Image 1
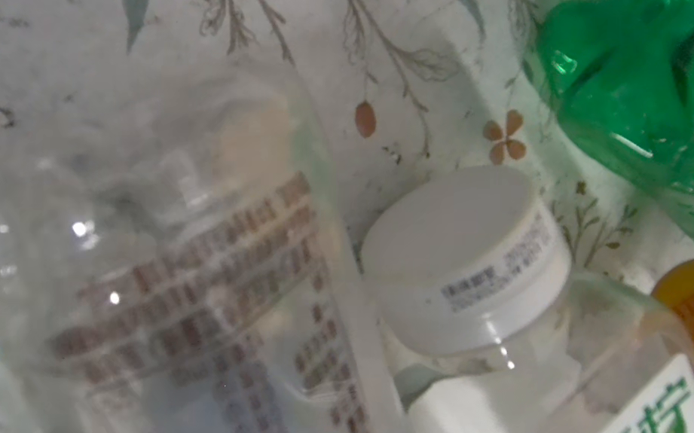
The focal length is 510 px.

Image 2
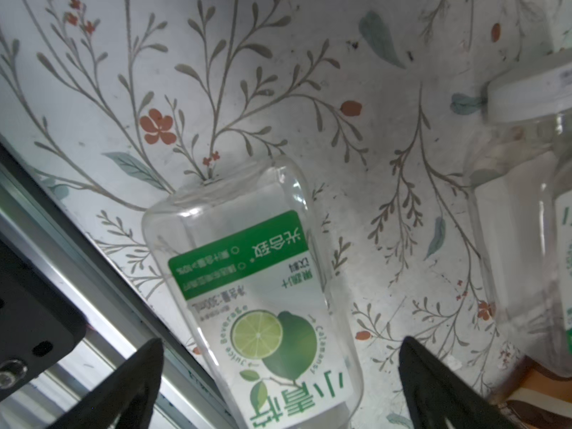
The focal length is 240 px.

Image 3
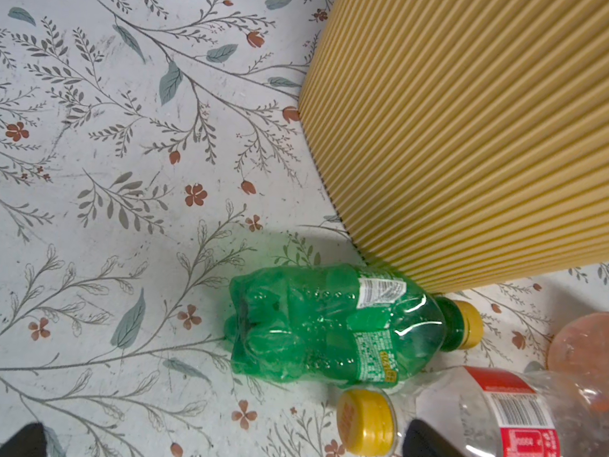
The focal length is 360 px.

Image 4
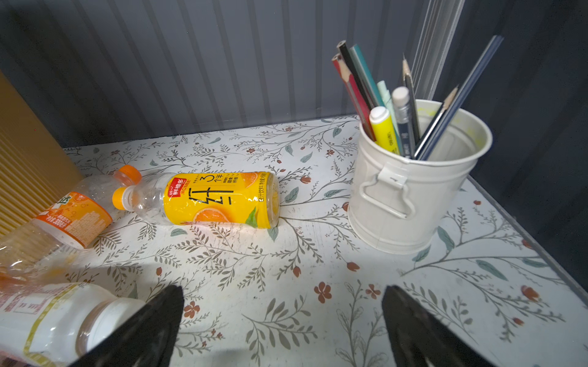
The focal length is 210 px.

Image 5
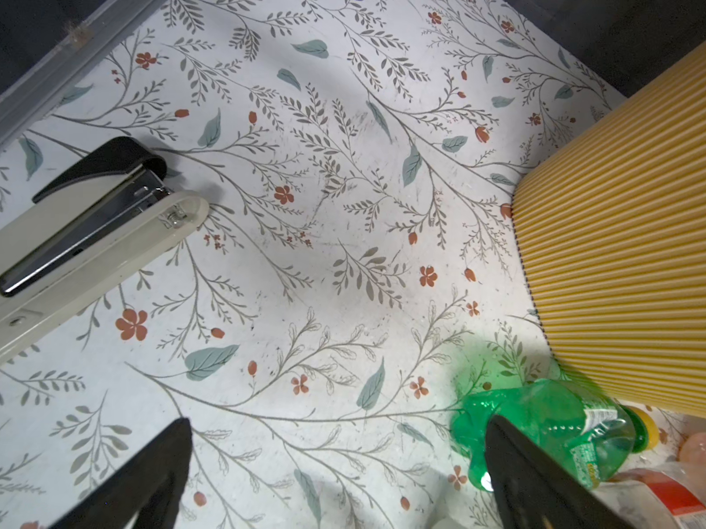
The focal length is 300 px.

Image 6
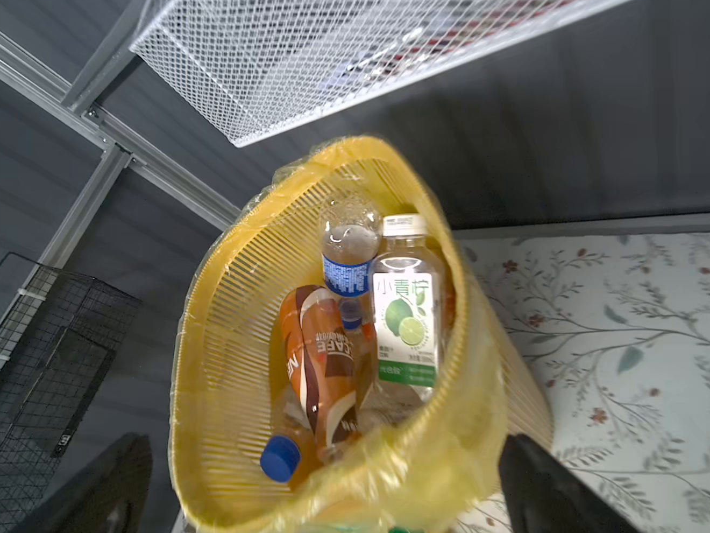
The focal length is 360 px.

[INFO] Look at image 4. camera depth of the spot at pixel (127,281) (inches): 9.0
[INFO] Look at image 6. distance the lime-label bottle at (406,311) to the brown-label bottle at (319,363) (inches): 3.4
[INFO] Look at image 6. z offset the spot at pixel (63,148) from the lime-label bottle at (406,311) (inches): 9.3
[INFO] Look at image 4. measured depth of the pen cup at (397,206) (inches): 6.6
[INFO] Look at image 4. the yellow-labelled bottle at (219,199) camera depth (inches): 8.9
